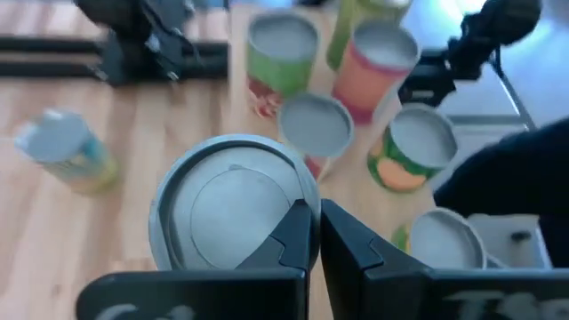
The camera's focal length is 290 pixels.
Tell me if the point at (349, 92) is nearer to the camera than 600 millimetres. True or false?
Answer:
true
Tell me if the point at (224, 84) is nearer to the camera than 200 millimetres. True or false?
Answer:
false
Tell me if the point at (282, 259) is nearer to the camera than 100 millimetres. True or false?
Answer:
true
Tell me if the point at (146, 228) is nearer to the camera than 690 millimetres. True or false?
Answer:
true
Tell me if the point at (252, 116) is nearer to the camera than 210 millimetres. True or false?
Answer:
false
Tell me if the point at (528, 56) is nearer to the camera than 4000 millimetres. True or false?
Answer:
true
